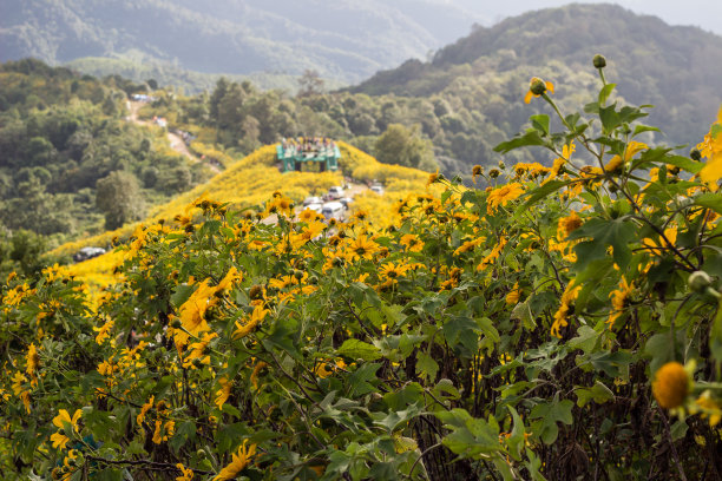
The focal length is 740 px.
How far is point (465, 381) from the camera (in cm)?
161.8
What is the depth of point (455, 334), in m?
1.385
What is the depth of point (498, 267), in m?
1.529
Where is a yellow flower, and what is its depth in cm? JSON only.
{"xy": [197, 309], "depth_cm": 134.3}
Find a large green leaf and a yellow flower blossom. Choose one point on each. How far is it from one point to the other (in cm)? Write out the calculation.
Large green leaf: pixel (603, 241), depth ≈ 124.3 cm
Yellow flower blossom: pixel (565, 308), depth ≈ 133.4 cm
Offset across the image ≈ 12.8 cm
Depth offset = 133.4 - 124.3 = 9.1 cm
Total distance = sqrt(offset across the image^2 + depth offset^2) = sqrt(12.8^2 + 9.1^2) = 15.7 cm
